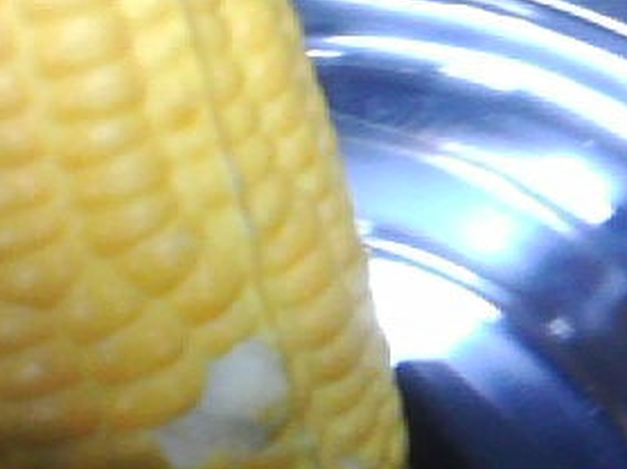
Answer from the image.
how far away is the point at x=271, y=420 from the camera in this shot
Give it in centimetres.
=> about 9.0 cm
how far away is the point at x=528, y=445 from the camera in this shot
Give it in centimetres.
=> about 10.2 cm
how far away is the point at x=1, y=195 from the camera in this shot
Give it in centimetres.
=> about 7.9 cm
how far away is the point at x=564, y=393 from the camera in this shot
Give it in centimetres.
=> about 25.8 cm
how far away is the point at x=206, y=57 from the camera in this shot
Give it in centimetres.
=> about 8.3 cm
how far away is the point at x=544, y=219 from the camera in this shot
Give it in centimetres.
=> about 25.7 cm
